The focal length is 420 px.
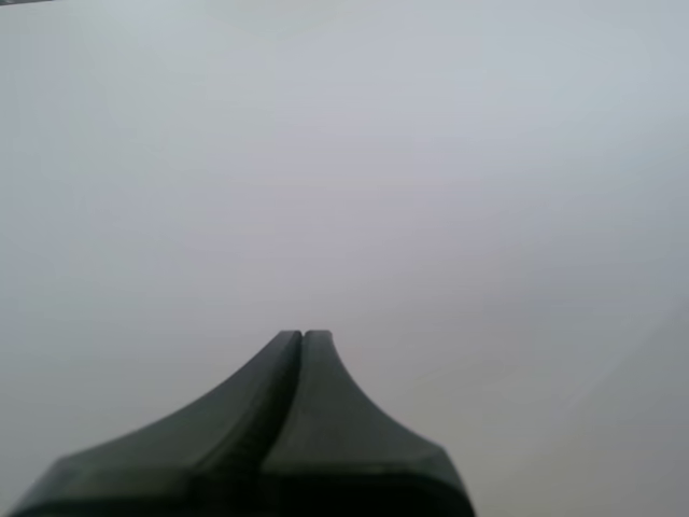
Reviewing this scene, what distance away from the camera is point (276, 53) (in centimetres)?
39.2

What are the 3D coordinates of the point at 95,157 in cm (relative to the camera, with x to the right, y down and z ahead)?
(-24.6, -9.5, 39.8)

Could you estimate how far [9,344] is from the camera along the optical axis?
0.421 metres

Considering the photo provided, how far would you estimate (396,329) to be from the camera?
44.2 centimetres

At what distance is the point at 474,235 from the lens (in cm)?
43.1

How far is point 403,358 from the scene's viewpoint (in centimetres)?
44.8

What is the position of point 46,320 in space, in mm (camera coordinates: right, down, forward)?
(-309, 64, 419)

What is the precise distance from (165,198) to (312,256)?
0.508 ft

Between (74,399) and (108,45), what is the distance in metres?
0.354

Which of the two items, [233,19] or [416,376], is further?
[416,376]

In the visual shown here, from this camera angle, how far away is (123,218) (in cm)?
40.8

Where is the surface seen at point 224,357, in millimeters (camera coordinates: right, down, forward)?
(-133, 104, 436)

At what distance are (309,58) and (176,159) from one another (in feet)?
0.526

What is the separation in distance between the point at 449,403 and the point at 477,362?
0.055 metres

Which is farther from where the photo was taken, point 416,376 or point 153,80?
point 416,376

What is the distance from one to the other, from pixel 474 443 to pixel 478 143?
0.328 metres

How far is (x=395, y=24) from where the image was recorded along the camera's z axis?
39.5 cm

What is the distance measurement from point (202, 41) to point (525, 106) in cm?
31.7

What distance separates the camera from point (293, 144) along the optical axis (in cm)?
40.7

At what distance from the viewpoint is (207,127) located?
399 mm
